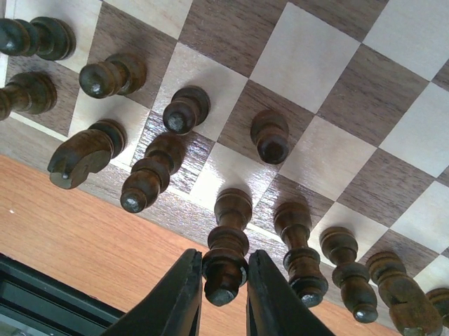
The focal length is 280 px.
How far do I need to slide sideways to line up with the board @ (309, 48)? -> From here, 2.9 centimetres right.
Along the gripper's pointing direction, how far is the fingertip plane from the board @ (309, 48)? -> About 4.1 centimetres along the axis.
